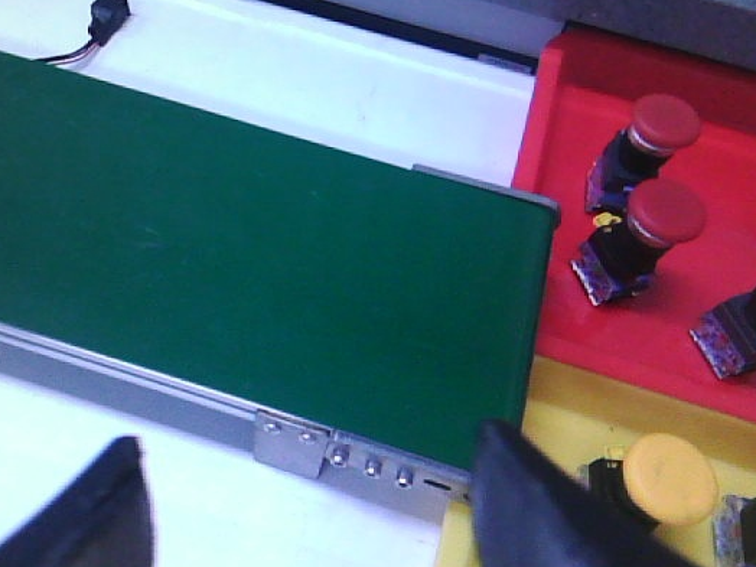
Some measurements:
**Of the gripper's left or right sides in the wrist camera view, which one has the red button at pixel (668, 211)?**
right

**If this photo were mirrored horizontally, on which side of the gripper would the yellow button at pixel (671, 482) appear, left or right?**
left

**Moving your eyes downward from the top of the picture, which do you hit first: the red button at pixel (668, 211) or the yellow button at pixel (671, 482)?**
the red button

